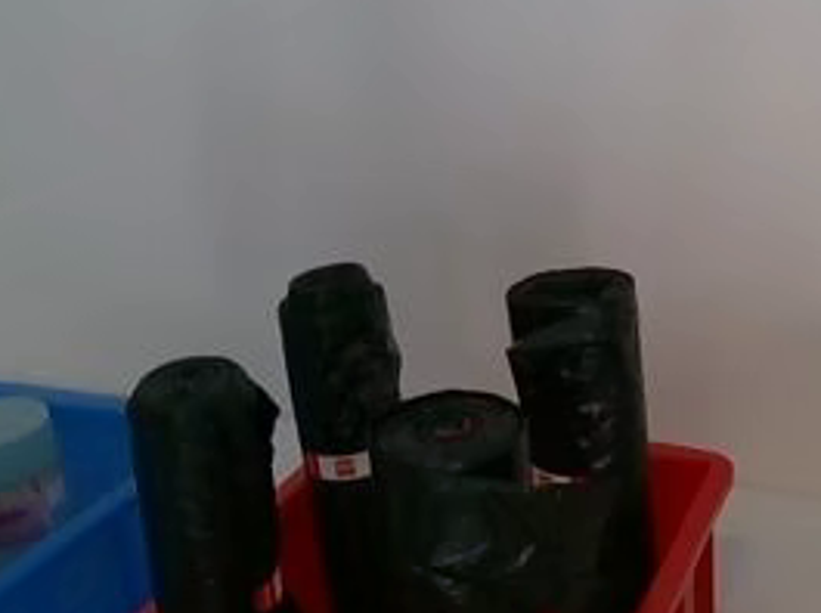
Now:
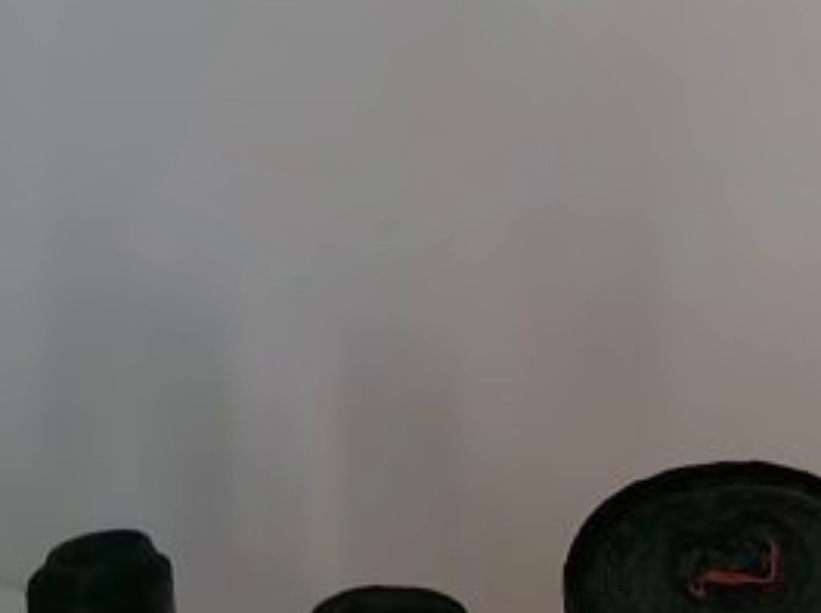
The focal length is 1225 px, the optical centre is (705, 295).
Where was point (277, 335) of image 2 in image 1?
[413, 136]
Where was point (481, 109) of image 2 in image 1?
out of view
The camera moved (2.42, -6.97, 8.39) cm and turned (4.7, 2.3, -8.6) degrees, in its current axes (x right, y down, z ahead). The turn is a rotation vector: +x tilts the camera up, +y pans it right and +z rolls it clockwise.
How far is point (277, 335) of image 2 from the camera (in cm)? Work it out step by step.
Match in image 1: (413, 136)
Lens distortion: small
Corrected for the turn = (413, 136) rotated by (-4.7, -2.3, 8.6) degrees = (383, 190)
Disparity in y = 190 - 335 = -145 px
Pixels from centre = 190 - 295 = -105 px
Depth = (focal length * move down - pixels from centre * move ahead) / disparity = (1225 * (-6.97) - (-105) * 8.39) / (-145) = (-8538.25 - (-880.95)) / (-145) = -7657.3 / (-145) = 52.8 cm
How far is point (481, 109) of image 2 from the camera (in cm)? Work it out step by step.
Match in image 1: out of view, so can't triangulate
Depth by eye: about 47.0 cm
